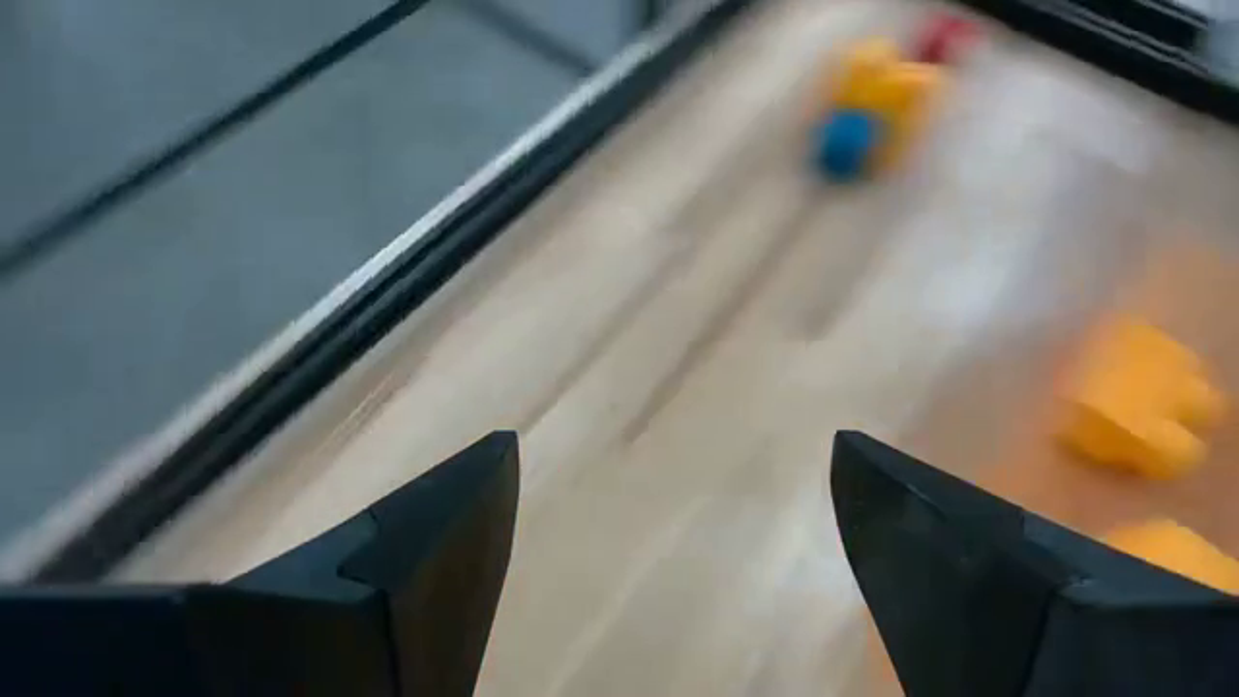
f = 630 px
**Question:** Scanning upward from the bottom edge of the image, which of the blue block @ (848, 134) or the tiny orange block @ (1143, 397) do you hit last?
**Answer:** the blue block

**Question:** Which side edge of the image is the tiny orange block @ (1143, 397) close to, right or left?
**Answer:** right

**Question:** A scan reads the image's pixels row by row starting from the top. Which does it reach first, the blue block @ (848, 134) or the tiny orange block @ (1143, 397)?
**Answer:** the blue block

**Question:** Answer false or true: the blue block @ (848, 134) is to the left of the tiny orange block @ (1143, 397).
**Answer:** true

